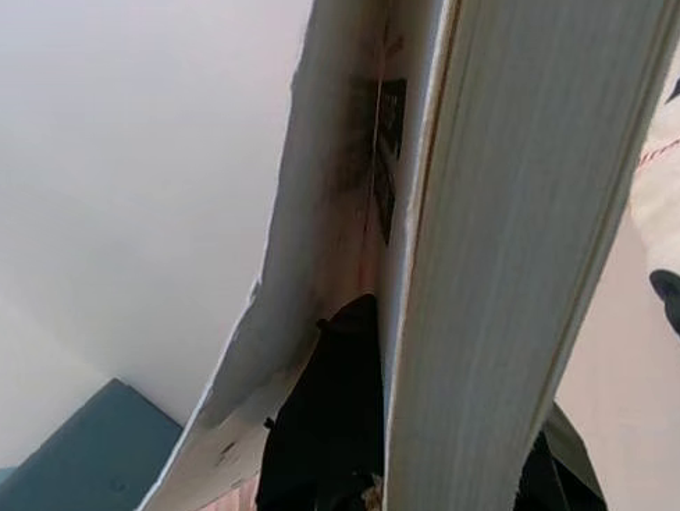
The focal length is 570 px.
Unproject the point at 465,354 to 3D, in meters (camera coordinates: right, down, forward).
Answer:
(0.013, 0.010, 0.059)

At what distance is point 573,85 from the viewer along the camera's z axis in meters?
0.054

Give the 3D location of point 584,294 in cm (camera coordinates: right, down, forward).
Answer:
(2.5, 0.4, 5.9)

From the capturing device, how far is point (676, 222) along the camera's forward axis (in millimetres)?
476

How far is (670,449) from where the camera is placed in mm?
384

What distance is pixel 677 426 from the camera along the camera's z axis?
0.393 metres

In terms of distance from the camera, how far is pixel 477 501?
2.43 inches

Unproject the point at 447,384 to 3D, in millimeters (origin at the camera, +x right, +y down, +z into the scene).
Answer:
(11, 14, 60)

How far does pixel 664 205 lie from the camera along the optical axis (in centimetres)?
51.8

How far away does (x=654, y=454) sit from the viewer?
39.5cm

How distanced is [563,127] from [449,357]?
2.6cm

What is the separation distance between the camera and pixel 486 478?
6.1 centimetres

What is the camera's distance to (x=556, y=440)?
0.241ft
